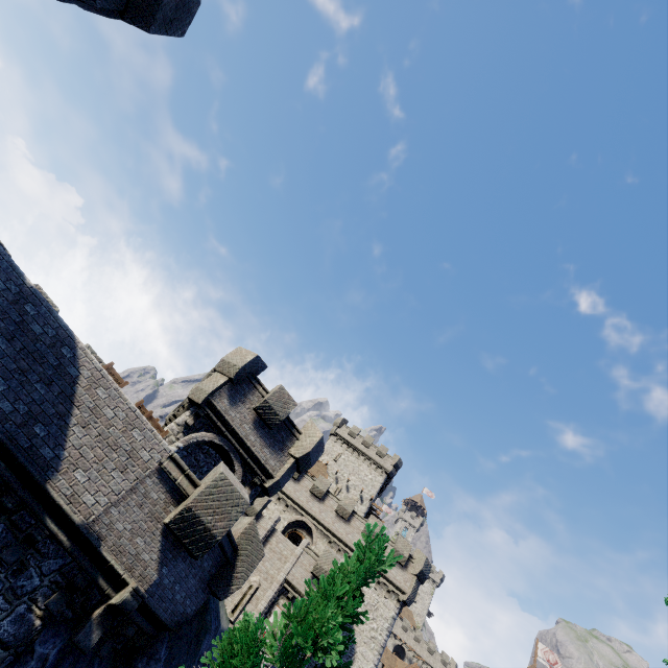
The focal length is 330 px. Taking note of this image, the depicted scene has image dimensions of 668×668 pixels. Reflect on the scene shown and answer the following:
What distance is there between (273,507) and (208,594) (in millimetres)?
21740

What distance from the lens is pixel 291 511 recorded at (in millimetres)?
31078

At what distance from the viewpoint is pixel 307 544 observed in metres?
25.4

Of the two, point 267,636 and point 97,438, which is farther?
point 97,438

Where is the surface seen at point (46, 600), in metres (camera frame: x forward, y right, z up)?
(7.66, -6.59, -6.11)

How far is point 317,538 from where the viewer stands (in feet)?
98.2

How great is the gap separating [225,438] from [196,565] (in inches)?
226

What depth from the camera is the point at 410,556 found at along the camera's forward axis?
30.0m

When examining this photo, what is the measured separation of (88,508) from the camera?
8258mm

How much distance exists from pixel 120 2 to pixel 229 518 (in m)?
14.1

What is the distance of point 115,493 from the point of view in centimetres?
867

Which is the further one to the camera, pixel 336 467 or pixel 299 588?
pixel 336 467

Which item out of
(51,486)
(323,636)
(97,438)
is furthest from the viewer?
(97,438)

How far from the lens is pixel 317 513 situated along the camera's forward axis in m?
31.1

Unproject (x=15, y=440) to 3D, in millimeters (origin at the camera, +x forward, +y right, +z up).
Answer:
(7980, -7619, -2556)

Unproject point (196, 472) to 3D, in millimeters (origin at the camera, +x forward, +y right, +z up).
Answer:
(17672, -7262, -7317)

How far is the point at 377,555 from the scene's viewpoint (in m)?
7.07

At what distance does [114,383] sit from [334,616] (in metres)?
8.14

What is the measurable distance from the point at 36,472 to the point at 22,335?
11.6 ft

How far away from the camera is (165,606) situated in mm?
9195

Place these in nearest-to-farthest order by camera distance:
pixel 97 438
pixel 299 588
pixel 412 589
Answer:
pixel 97 438, pixel 299 588, pixel 412 589

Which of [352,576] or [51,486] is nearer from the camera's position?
[352,576]

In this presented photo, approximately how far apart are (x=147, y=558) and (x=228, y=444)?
6.47 meters
